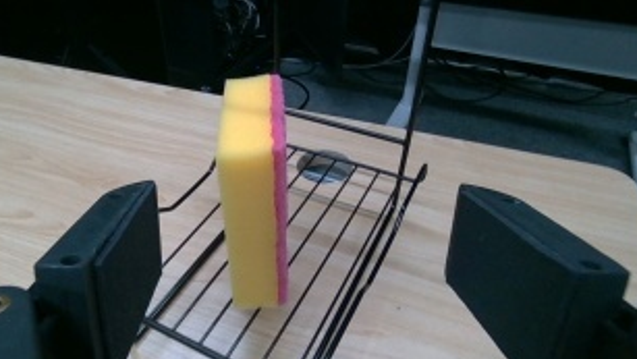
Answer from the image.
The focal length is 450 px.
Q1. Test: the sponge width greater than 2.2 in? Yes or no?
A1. no

